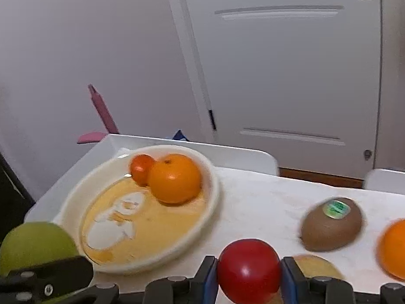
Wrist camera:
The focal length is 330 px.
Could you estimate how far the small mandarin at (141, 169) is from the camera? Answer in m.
0.390 metres
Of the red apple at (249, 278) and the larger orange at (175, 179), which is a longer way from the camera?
the larger orange
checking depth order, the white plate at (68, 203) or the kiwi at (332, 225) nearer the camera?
the kiwi
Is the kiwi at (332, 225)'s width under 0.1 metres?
yes
